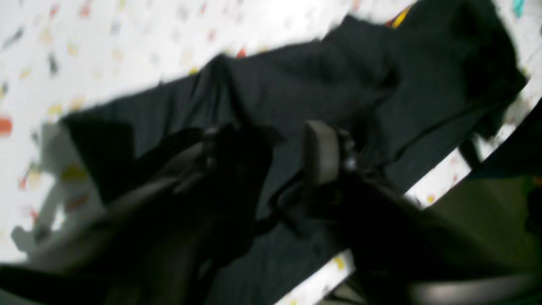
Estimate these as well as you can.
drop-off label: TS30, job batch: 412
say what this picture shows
A wrist or gripper camera view of a crumpled black cloth on a white surface with colorful specks, with blurry dark gripper parts in the foreground.
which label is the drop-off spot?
TS30
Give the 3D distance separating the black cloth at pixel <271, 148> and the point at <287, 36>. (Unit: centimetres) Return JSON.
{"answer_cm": 9.9}
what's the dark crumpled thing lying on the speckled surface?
It's a piece of black fabric, possibly a garment.
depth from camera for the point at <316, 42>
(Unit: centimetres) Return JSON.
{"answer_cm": 19.4}
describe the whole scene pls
A rumpled black cloth is spread across a white surface dotted with red, yellow and grey-green flecks. Blurry dark gripper parts show at the bottom, and a green area is visible past the surface in the lower right.
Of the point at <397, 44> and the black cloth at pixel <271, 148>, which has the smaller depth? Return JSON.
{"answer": "black cloth at pixel <271, 148>"}
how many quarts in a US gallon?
There are 4 quarts in a US gallon.
